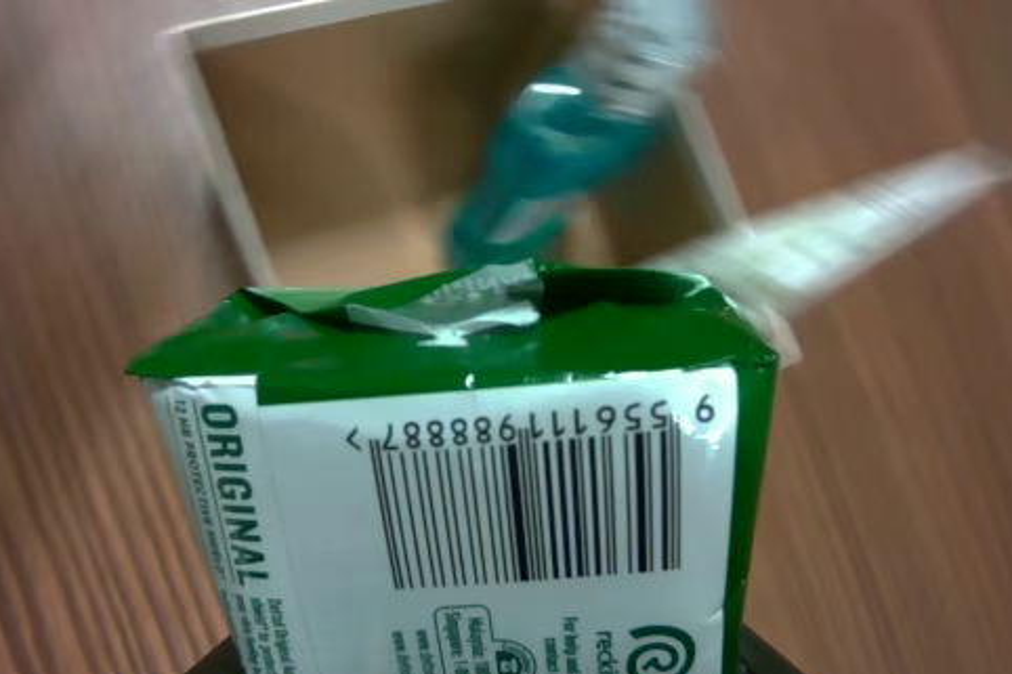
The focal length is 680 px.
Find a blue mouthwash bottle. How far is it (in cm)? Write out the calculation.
Location: (578, 129)
Edges: (530, 87), (619, 170)
Size in pixels = √((619 - 530)² + (170 - 87)²) = 122 px
Physical size ≈ 4.3 cm
Depth = focal length · physical size / size in pixels = 680 · 4.3 / 122 = 24.0 cm
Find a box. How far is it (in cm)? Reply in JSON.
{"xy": [349, 91], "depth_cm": 31.3}
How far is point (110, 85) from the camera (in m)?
0.314
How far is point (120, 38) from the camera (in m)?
0.318
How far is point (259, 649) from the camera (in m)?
0.064
